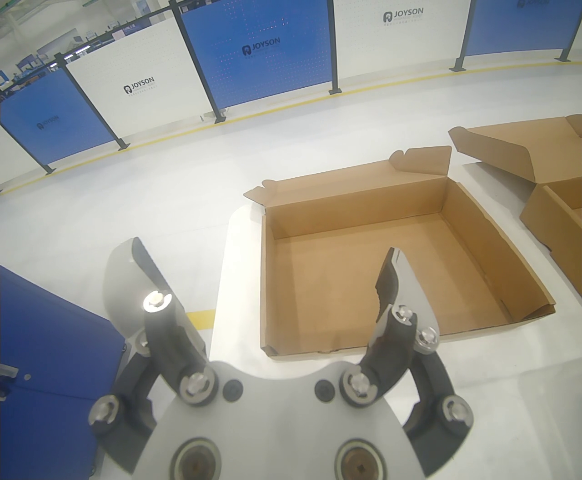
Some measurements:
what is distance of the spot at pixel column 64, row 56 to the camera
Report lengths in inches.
87.0
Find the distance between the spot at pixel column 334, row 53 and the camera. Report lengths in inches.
91.4
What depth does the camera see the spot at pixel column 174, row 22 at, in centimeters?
206.4
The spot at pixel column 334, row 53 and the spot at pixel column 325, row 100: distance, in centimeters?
47.0
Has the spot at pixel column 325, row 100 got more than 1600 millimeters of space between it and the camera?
Yep
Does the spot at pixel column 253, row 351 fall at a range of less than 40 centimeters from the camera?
Yep
